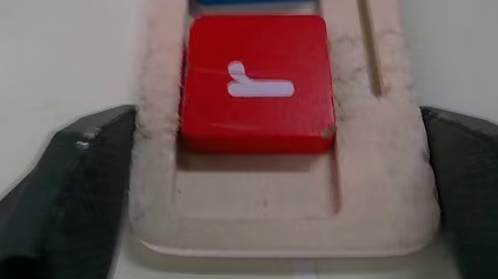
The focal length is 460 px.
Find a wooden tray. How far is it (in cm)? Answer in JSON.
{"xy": [358, 199], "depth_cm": 8.2}
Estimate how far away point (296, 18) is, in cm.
9.7
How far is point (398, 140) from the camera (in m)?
0.086
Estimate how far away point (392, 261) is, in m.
0.080
